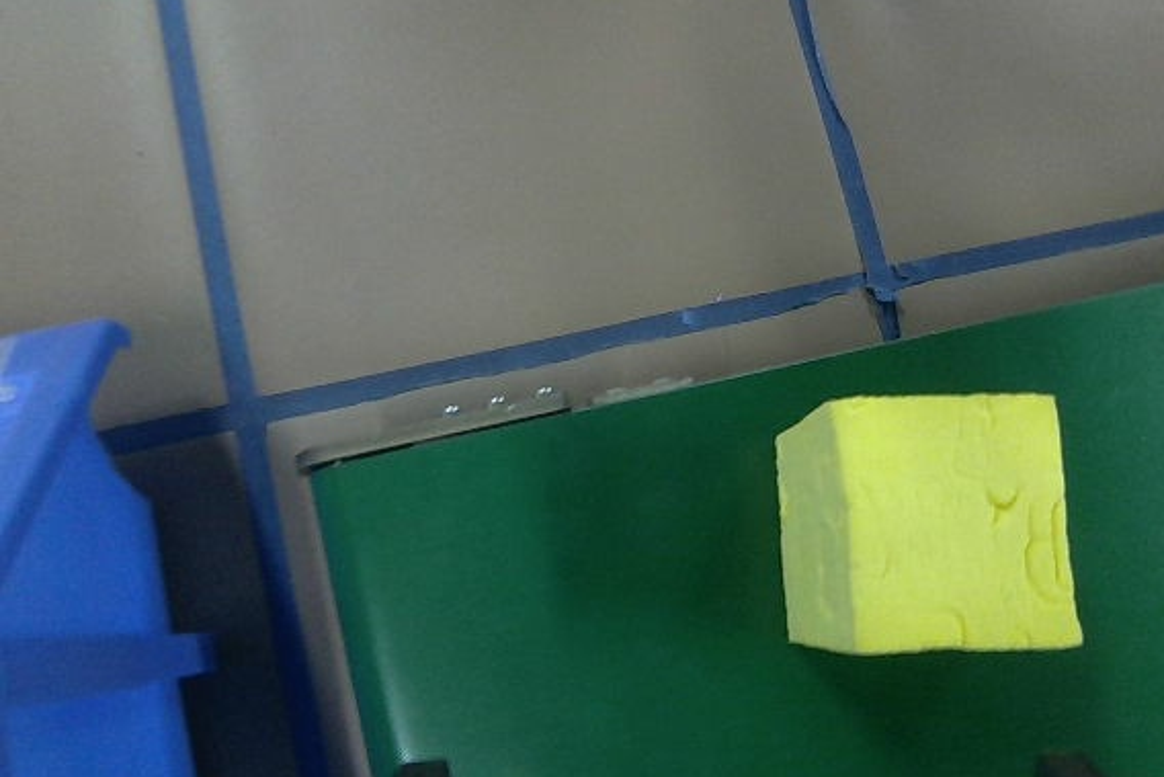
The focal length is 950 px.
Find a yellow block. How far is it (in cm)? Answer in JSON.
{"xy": [923, 503], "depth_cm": 22.2}
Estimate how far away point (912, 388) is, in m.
0.294
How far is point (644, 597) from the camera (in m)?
0.278
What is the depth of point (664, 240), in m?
0.365
